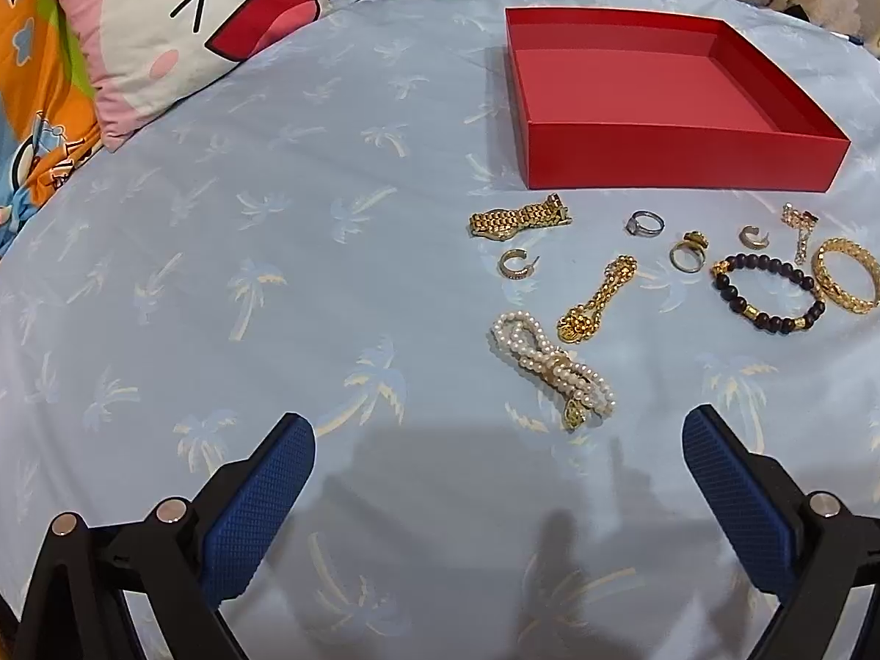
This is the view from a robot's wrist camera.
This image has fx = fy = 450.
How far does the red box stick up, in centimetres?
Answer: 4.8 centimetres.
